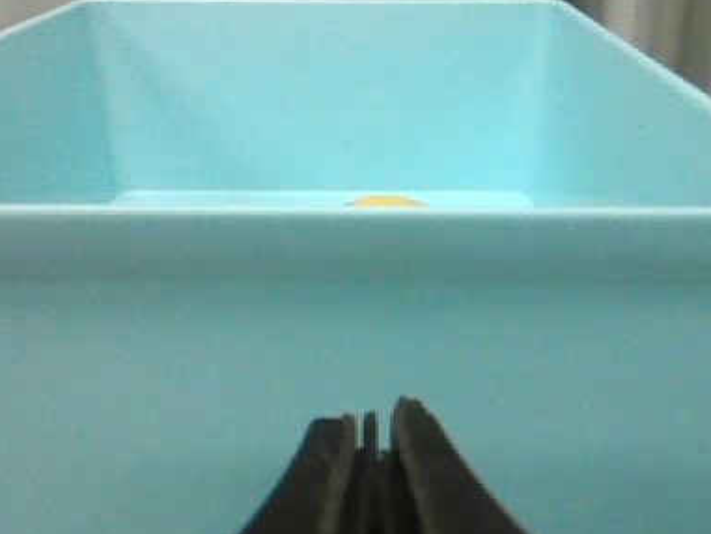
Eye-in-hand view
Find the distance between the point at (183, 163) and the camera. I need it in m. Approximately 0.476 m
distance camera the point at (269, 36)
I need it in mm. Approximately 451 mm
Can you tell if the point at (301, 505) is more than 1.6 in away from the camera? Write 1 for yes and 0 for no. 1
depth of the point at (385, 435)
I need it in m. Approximately 0.190 m
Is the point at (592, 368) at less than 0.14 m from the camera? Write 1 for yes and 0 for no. 0
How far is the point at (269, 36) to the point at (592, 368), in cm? Approximately 31.3 cm
